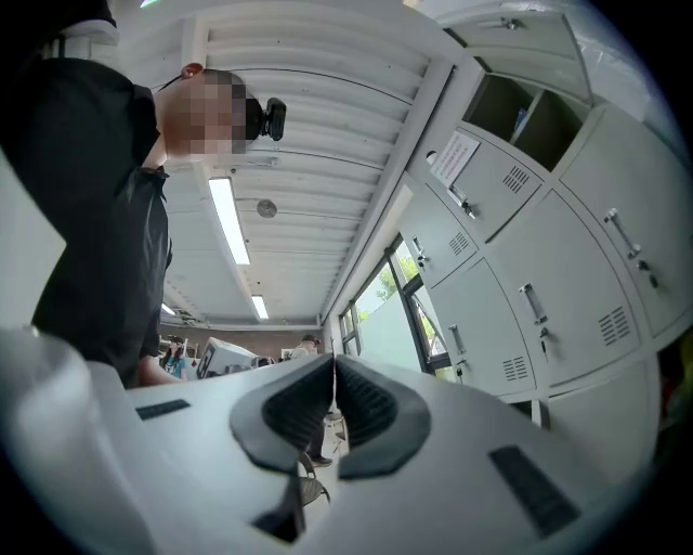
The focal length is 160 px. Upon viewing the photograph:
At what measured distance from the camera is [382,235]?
2063 millimetres

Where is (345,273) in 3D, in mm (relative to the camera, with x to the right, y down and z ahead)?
(110, -61, 2886)

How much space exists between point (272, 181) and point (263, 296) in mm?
2650

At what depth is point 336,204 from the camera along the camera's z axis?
1.948 m

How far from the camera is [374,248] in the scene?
2.262 metres

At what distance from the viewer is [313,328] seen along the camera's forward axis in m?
4.751

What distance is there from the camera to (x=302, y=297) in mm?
3799

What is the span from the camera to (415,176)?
135.2cm

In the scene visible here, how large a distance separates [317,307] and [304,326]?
843mm

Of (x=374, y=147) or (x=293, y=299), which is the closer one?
(x=374, y=147)

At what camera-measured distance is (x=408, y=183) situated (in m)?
1.417

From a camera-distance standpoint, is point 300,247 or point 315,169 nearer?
point 315,169

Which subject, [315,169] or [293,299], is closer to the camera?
[315,169]

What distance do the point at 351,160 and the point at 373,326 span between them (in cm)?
246.0

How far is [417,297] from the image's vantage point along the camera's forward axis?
5.926 feet

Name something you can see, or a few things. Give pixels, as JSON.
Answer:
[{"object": "lockers", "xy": [521, 315]}]

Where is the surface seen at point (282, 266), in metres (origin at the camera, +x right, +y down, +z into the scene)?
(-1.000, -0.192, 2.759)

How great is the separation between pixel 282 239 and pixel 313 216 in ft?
1.941
